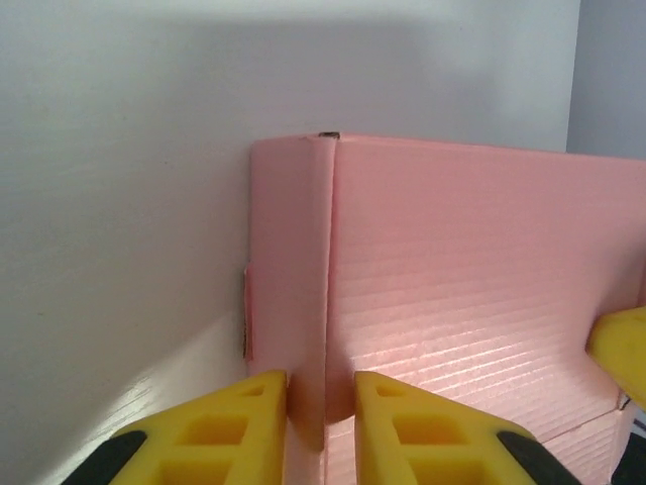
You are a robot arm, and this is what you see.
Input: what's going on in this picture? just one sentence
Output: a gripper with two yellow fingers is at the edge of a pink cardboard box, which sits against a pale, slightly shiny surface with another yellow object partly in view on the right.
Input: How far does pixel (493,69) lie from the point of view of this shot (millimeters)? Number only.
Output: 296
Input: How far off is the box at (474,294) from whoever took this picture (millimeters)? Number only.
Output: 119
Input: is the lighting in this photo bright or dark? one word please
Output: bright
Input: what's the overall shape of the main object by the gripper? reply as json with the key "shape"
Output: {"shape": "rectangular box"}
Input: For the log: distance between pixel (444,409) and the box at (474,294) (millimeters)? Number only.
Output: 55
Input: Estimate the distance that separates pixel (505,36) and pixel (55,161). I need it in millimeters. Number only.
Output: 339
